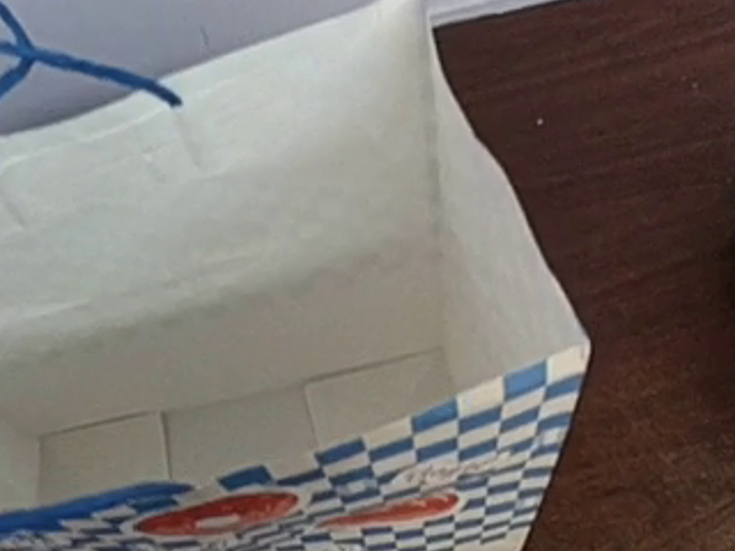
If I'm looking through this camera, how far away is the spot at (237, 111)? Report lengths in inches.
~10.7 inches.
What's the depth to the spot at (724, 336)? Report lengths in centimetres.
~47.5 centimetres.
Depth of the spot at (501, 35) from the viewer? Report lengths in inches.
~25.3 inches.
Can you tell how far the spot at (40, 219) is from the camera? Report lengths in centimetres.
~28.6 centimetres.
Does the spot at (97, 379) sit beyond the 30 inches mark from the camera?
No.
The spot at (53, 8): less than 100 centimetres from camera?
Yes.
